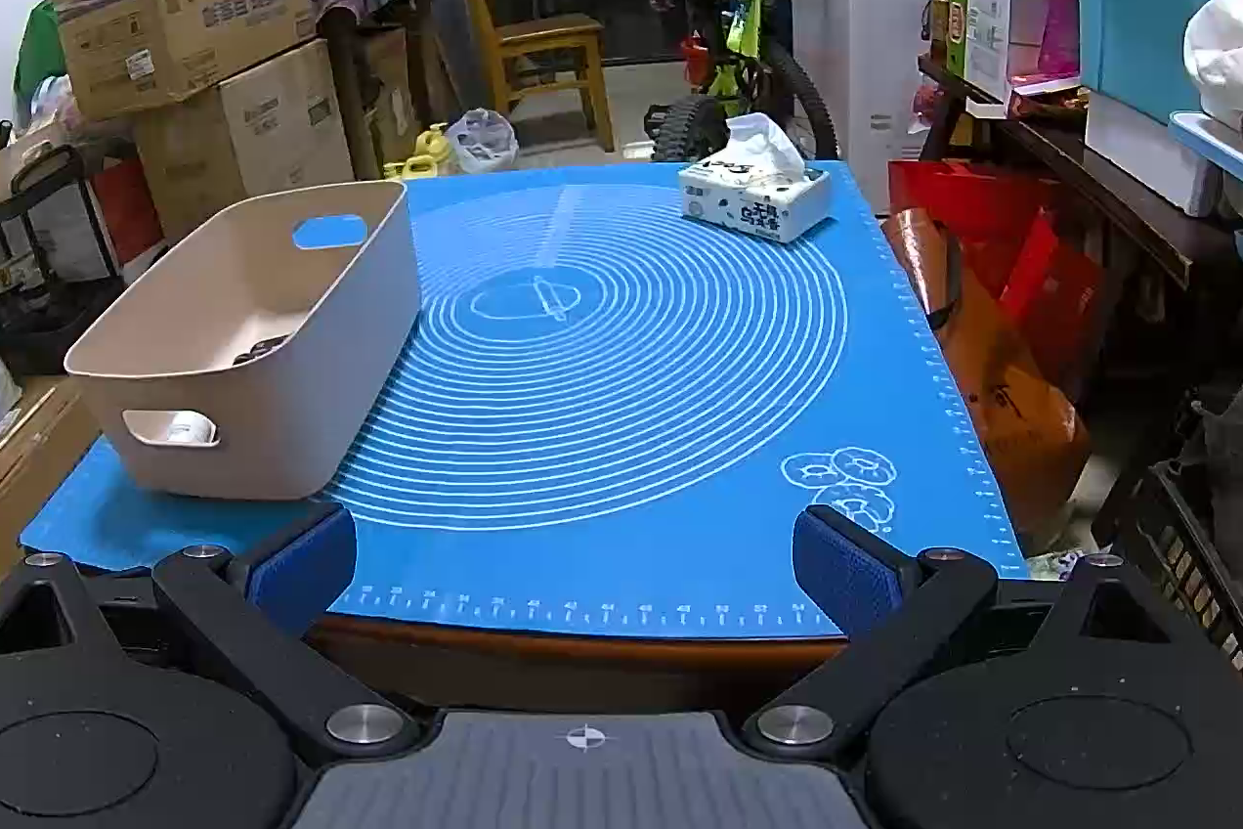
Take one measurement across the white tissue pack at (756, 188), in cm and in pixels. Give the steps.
True span: about 11.0 cm
Opposite edges: (720, 225), (796, 149)
Span in the image = sqrt((796 - 720)^2 + (225 - 149)^2) = 107 px
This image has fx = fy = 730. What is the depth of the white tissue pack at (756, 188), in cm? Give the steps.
Depth = focal length * true span / span in the image = 730 * 11.0 / 107 = 75.0 cm
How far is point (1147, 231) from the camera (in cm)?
64.8
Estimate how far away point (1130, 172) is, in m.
0.752
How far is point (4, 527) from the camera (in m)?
0.823
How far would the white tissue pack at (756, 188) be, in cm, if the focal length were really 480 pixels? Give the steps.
Depth = focal length * true span / span in the image = 480 * 11.0 / 107 = 49.3 cm
